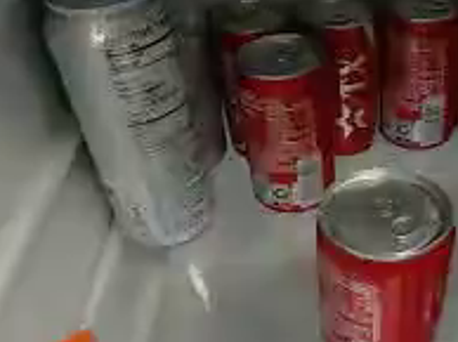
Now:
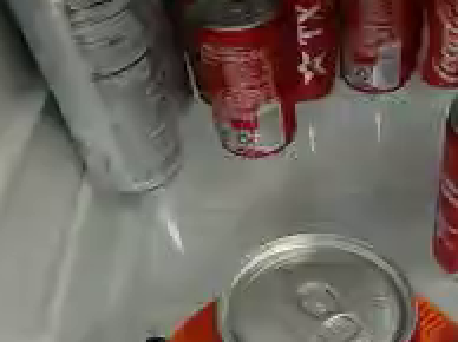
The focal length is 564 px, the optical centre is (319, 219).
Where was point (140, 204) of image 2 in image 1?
[168, 259]
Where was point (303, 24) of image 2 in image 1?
[345, 77]
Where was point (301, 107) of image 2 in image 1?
[339, 161]
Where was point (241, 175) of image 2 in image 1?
[277, 231]
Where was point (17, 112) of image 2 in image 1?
[48, 159]
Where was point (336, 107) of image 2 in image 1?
[375, 162]
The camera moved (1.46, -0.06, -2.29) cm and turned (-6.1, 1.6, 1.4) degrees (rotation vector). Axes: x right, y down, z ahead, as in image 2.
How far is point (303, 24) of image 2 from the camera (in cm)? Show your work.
In image 1: (345, 77)
Lens distortion: small
Without the rotation = (345, 77) rotated by (6.1, -1.6, -1.4) degrees = (325, 11)
Parallax in x = 325 − 303 = 22 px
Pixels from centre = 325 − 319 = 6 px
Depth = (focal length × move right − pixels from centre × move ahead) ÷ parallax = (564 × 1.46 − 6 × (-2.29)) ÷ 22 = (823.44 − (-13.74)) ÷ 22 = 837.18 ÷ 22 = 38.1 cm
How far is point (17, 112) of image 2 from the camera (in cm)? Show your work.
In image 1: (48, 159)
Lens distortion: small
Without the rotation = (48, 159) rotated by (6.1, -1.6, -1.4) degrees = (21, 103)
Parallax in y = 103 − 112 = -9 px, too small to triangulate
Depth ≈ 31.4 cm
